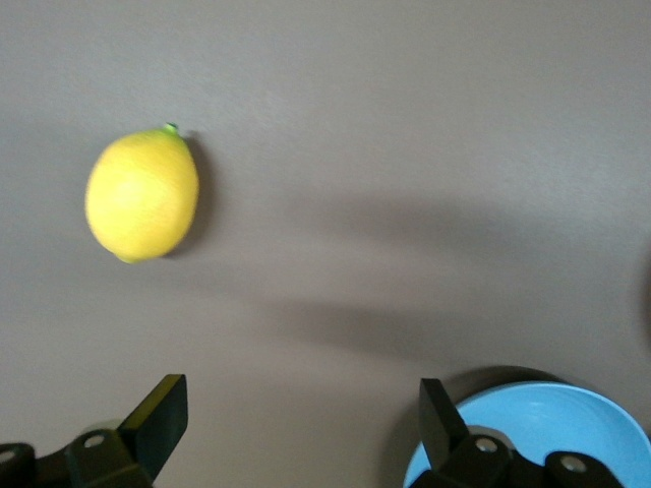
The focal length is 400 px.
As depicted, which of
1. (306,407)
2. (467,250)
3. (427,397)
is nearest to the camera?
(427,397)

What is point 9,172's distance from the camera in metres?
0.28

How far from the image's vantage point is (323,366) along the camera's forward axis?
31.1 centimetres

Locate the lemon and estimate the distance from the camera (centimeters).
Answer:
(142, 194), 22.5 centimeters

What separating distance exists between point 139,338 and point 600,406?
0.36 meters

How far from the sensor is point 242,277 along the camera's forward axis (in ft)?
0.97

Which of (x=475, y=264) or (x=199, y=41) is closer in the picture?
(x=199, y=41)

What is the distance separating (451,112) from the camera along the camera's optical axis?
0.27 meters

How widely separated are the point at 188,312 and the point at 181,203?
0.334ft

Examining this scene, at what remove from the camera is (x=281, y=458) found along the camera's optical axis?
1.075ft

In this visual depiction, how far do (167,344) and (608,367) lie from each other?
1.148 feet

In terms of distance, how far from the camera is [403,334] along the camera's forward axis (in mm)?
306

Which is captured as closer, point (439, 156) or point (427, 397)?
point (427, 397)

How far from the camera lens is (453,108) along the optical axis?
0.27 m

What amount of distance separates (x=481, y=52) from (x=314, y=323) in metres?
0.23

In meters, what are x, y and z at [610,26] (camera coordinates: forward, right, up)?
(0.261, 0.188, 0.148)

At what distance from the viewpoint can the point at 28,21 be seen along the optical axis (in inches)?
10.23

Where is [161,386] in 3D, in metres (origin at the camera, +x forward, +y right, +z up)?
(0.136, -0.058, -0.048)
